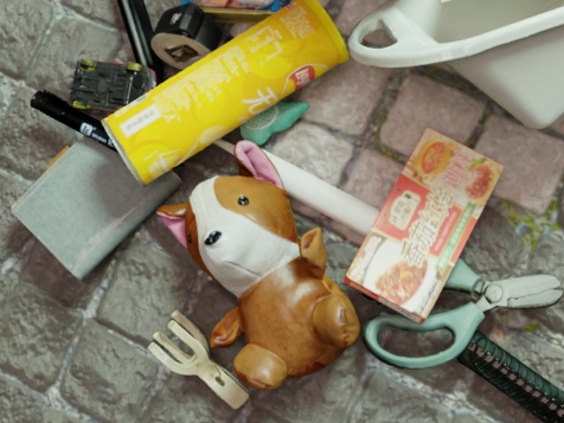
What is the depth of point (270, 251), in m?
0.860
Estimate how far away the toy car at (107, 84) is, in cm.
100.3
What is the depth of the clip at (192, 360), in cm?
96.6
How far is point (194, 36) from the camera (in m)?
0.973
